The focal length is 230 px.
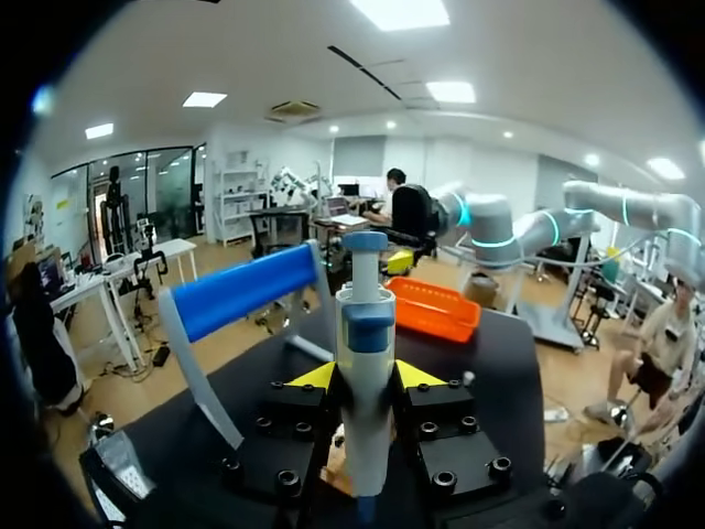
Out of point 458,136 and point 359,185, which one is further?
point 359,185

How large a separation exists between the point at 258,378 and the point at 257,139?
5204 millimetres

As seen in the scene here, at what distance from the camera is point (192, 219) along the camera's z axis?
4.44 m

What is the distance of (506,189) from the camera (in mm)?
4213

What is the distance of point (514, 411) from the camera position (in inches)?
14.04

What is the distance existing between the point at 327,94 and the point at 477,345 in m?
3.78

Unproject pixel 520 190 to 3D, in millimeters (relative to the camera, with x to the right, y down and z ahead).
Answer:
(3441, -1875, 4056)

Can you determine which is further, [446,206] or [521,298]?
[521,298]

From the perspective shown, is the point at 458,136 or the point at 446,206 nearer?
the point at 446,206

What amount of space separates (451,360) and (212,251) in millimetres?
4403

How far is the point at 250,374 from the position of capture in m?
0.43

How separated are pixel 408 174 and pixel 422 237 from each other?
5473 mm

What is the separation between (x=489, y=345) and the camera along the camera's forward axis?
580 millimetres

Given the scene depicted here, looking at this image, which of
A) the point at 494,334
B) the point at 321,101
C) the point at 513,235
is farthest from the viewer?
the point at 321,101

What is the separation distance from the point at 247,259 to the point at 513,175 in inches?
217.78

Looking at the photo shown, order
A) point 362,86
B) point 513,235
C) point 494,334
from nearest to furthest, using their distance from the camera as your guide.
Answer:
point 513,235 → point 494,334 → point 362,86

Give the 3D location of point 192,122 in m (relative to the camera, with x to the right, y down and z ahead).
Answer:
(-3.363, -2.991, 2.895)

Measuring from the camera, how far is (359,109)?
3.49 meters

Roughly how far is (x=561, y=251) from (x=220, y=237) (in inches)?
265.74

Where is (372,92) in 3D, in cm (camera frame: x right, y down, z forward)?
(13.3, -271.2, 267.7)

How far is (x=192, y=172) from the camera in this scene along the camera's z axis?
13.172ft

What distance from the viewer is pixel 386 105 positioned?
10.456 feet

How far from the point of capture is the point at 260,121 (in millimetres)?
3781
